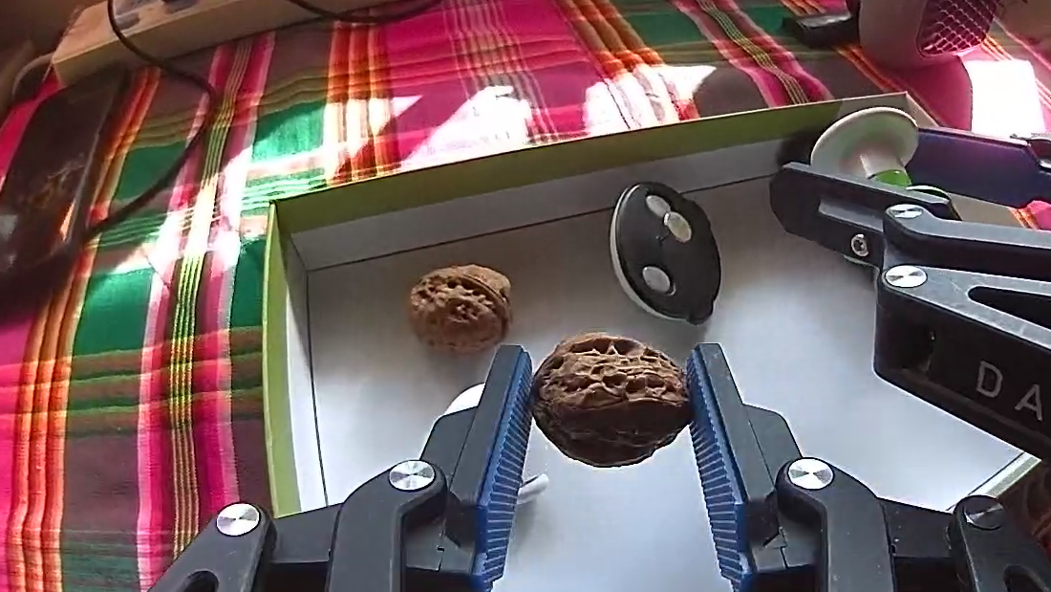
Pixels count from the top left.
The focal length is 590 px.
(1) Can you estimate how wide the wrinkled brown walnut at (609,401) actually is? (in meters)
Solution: 0.029 m
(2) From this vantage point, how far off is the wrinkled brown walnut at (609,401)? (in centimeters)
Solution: About 10.2 cm from the camera.
